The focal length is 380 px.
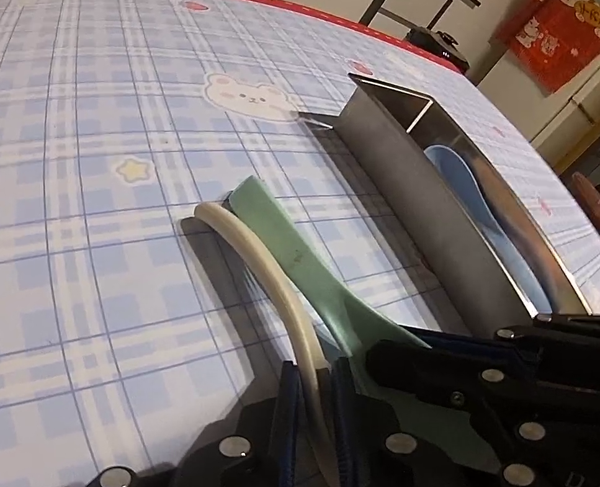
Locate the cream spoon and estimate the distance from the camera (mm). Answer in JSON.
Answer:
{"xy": [273, 267], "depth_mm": 123}

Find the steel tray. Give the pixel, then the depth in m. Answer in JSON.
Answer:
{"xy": [412, 180], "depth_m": 0.197}

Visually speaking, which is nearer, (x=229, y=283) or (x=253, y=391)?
(x=253, y=391)

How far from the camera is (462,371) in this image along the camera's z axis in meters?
0.105

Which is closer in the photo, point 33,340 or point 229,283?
point 33,340

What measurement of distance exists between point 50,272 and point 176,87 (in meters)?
0.136

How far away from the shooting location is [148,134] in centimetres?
16.6

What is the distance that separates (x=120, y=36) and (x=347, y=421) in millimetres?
264

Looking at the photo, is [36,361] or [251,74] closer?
[36,361]

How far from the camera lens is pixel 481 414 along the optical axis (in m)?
0.088

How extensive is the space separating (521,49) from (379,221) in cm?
191.9

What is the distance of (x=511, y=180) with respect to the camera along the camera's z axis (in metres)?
0.370

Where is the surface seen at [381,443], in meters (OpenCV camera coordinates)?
(0.018, 0.044, 0.075)

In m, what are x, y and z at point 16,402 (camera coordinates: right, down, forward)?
(-0.080, 0.042, 0.078)

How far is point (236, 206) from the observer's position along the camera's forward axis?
0.491 feet

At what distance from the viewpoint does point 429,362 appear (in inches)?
4.41

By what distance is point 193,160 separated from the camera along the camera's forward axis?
16.9cm

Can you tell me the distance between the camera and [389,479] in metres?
0.065

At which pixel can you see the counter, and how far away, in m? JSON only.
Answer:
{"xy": [3, 254], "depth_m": 0.101}

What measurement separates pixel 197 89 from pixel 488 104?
0.565 meters
